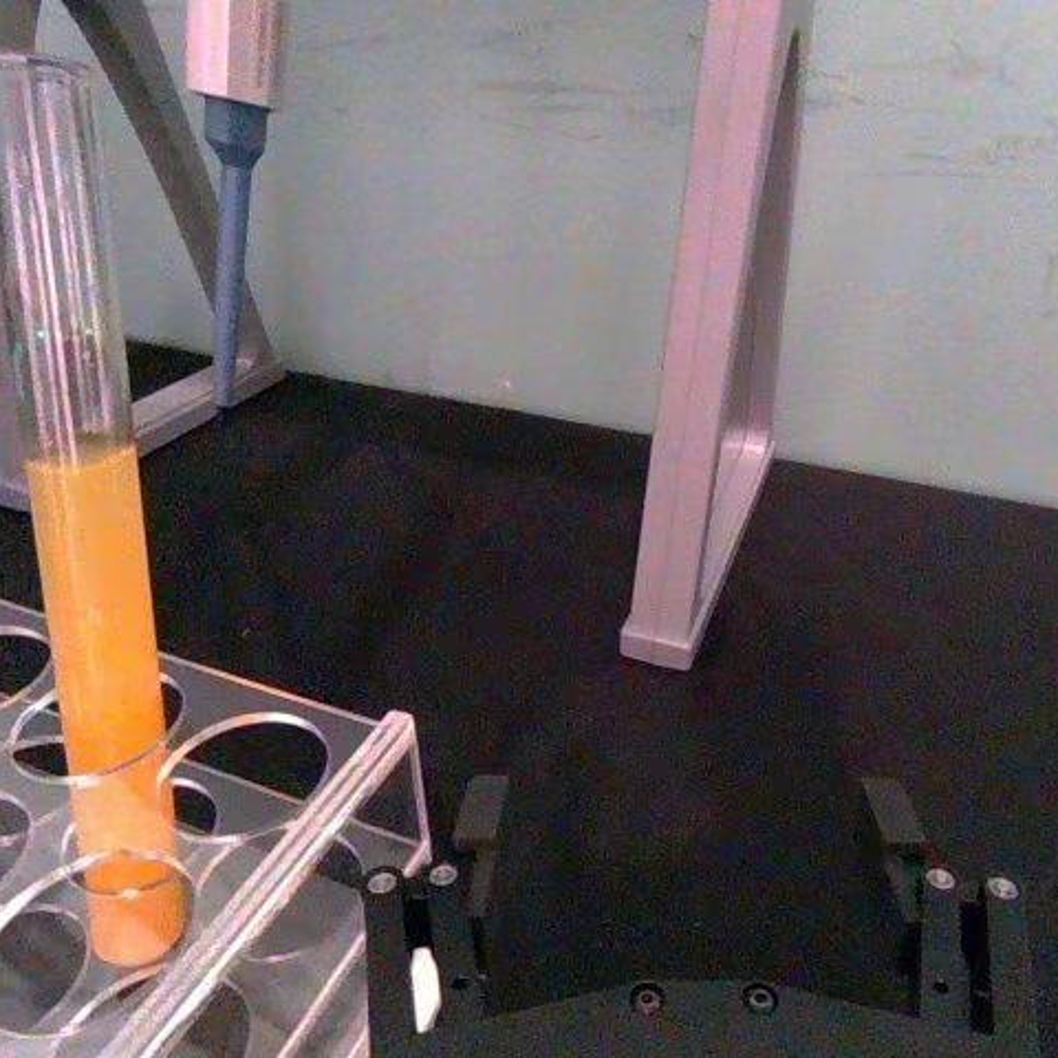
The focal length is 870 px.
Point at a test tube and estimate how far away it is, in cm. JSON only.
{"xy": [36, 98], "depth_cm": 13.4}
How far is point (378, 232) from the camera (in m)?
0.453
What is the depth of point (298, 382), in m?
0.491
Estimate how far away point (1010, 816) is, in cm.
25.4
